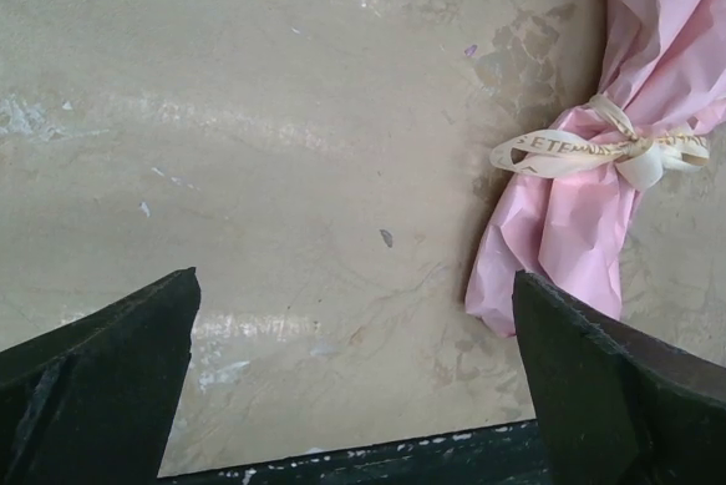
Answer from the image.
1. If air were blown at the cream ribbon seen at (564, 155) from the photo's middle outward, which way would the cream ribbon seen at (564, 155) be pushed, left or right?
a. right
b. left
a.
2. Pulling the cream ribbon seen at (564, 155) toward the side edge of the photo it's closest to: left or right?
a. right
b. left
a.
